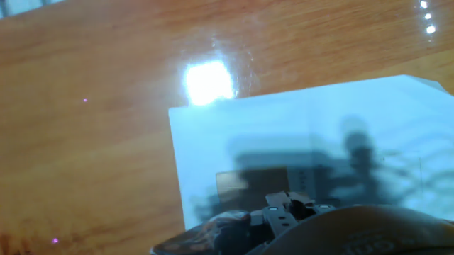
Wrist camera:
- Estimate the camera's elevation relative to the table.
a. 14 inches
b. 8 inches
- a. 14 inches
